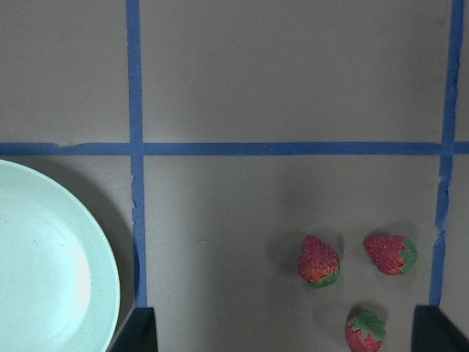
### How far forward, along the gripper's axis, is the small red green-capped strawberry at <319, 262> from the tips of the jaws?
That'd be 15.3 cm.

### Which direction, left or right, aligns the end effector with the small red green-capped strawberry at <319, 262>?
right

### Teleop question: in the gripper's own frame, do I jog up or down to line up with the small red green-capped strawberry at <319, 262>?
Move the gripper down.

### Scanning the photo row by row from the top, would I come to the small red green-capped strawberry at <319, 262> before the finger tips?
Yes.

